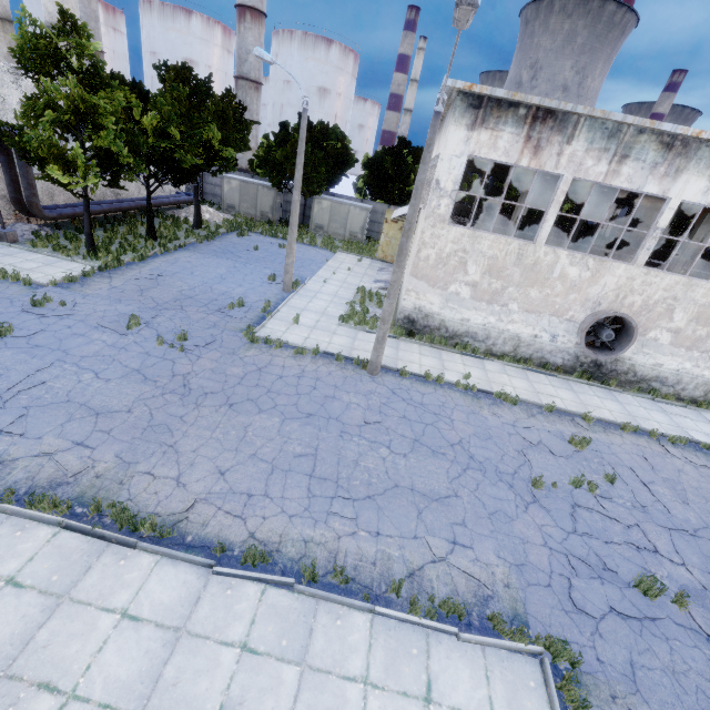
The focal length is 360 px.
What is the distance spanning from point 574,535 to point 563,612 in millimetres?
2254

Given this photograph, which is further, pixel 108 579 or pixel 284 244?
pixel 284 244

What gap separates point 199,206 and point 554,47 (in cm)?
9117

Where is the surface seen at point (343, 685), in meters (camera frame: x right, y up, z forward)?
(-0.18, -5.07, 5.46)

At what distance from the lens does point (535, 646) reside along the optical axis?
631 cm

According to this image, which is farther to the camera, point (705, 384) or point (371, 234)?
point (371, 234)

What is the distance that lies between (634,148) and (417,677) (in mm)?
17264

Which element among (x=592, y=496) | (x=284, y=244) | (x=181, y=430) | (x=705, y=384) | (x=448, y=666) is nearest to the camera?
(x=448, y=666)

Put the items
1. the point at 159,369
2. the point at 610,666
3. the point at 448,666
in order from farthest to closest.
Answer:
the point at 159,369, the point at 610,666, the point at 448,666

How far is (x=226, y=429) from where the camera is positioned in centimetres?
968

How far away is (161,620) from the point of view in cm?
571

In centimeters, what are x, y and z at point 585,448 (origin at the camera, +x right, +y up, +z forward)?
(760, -309, 1172)

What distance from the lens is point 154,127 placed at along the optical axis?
18.5 meters

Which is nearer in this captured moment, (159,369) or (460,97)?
(159,369)

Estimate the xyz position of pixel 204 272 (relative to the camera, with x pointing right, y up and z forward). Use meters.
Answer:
(-8.44, 4.64, 19.94)

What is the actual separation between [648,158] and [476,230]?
6.26 m

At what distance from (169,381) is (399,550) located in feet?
27.2

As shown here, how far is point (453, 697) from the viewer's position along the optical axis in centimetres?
558

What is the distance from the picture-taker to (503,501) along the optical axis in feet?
30.5

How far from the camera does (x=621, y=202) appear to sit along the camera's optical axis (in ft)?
95.7

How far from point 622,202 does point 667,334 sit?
64.2ft

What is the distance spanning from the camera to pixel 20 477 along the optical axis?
738cm

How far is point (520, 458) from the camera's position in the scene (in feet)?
36.0
